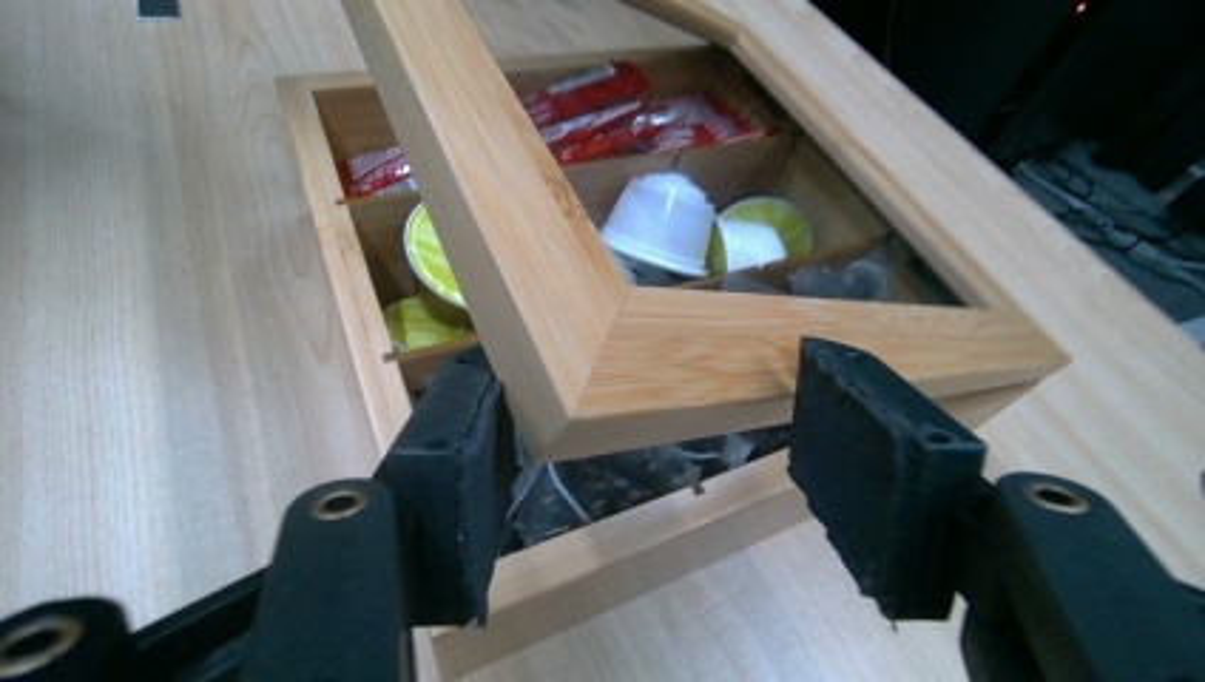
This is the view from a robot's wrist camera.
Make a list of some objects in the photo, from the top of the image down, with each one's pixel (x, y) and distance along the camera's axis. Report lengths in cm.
1. red packet: [612, 83]; 28.9 cm
2. red packet: [689, 120]; 31.2 cm
3. red packet: [558, 137]; 27.3 cm
4. clear plastic wrapper: [865, 279]; 24.2 cm
5. wooden box: [589, 365]; 11.0 cm

